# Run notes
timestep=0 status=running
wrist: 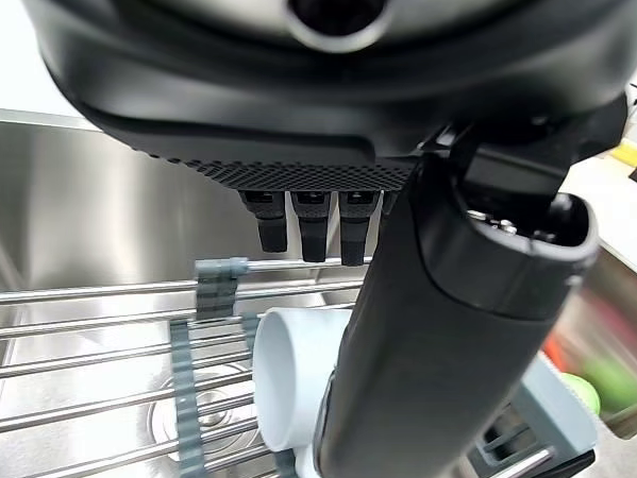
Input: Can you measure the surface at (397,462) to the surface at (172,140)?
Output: 9.7 cm.
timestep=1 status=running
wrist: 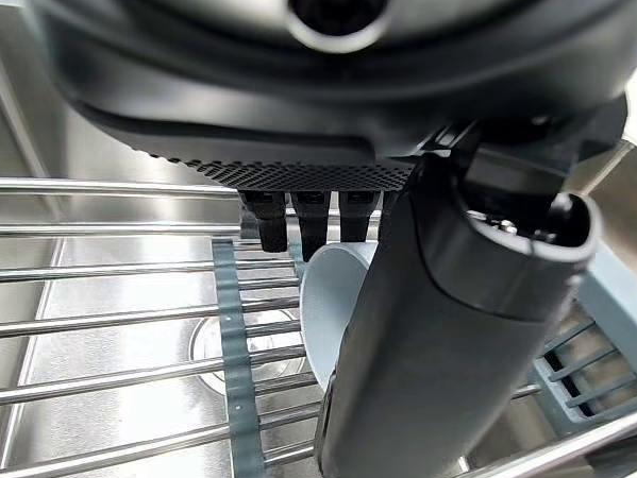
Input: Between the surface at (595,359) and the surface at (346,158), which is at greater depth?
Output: The surface at (595,359).
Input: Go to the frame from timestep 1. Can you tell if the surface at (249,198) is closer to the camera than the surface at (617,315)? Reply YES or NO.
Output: YES.
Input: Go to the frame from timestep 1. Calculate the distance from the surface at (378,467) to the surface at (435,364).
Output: 5.2 cm.
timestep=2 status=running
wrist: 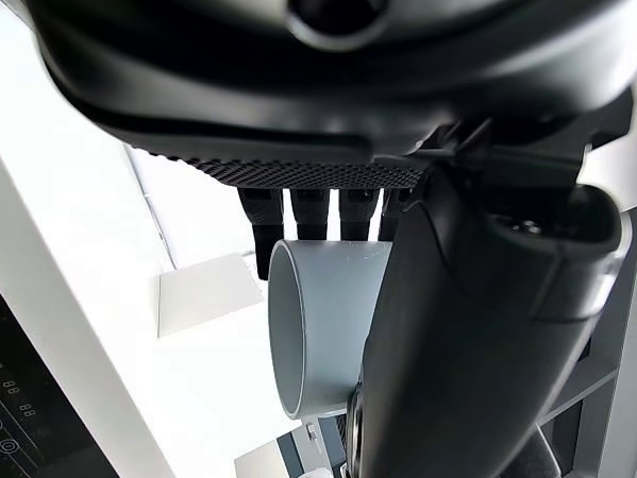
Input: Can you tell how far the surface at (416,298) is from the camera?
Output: 6.6 cm.
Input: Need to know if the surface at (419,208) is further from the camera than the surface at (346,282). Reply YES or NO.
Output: NO.
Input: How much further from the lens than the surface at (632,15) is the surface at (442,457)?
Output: 3.3 cm.
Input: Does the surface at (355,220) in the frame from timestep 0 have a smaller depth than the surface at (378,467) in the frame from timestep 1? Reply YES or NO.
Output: NO.
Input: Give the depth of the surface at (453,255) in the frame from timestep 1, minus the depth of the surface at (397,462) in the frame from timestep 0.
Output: -3.6 cm.
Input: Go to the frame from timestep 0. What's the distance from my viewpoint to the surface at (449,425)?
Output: 7.4 cm.
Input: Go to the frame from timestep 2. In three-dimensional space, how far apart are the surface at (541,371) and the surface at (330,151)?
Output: 5.8 cm.
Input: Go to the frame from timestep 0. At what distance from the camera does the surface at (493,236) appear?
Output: 4.9 cm.
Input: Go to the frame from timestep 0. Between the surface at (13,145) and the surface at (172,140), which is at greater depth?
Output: The surface at (13,145).
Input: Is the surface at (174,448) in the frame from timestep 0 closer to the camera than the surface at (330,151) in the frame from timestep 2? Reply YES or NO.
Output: NO.
